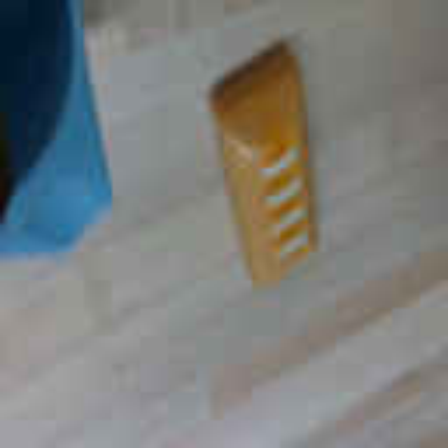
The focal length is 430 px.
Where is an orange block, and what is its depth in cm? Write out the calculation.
Position in the image: (260, 110)
Edge pixels: (228, 173), (307, 160)
Size in the image = sqrt((307 - 228)^2 + (173 - 160)^2) = 80 px
Physical size: about 4.4 cm
Depth = focal length * physical size / size in the image = 430 * 4.4 / 80 = 23.7 cm
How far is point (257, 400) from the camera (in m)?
0.344
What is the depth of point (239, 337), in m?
0.308
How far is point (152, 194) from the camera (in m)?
0.237
